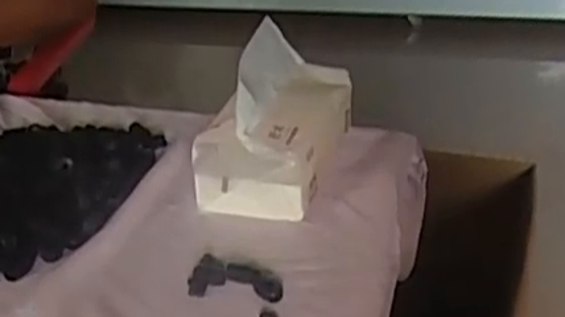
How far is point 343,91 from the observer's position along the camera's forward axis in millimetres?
713

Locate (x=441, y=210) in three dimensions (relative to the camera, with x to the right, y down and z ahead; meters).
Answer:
(0.203, 0.066, 1.040)

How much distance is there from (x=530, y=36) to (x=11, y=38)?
1453mm

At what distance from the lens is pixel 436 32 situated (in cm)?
211.9

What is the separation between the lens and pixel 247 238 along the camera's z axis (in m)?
0.621

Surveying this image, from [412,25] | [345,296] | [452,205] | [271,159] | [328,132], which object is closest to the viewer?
[345,296]

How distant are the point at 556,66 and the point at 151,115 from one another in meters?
1.588

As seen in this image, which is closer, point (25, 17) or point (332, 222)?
point (332, 222)

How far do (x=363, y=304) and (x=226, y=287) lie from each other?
3.81 inches

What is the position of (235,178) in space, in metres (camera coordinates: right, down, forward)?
(-0.036, 0.016, 0.623)

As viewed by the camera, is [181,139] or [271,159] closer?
[271,159]

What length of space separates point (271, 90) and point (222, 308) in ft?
0.685

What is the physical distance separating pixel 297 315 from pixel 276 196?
109 millimetres

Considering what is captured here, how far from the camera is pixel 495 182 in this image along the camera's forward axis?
105.7 cm

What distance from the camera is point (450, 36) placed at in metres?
2.087

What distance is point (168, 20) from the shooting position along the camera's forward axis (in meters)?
2.107

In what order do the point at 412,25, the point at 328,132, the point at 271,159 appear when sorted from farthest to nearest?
the point at 412,25 → the point at 328,132 → the point at 271,159

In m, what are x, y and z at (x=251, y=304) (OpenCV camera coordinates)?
(-0.021, 0.098, 0.552)

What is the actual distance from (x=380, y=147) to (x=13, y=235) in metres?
0.319

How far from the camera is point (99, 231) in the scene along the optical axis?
2.030 ft

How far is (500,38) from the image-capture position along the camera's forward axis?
2.045m

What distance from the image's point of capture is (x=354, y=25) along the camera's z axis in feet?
7.140

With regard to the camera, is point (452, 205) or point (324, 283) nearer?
point (324, 283)
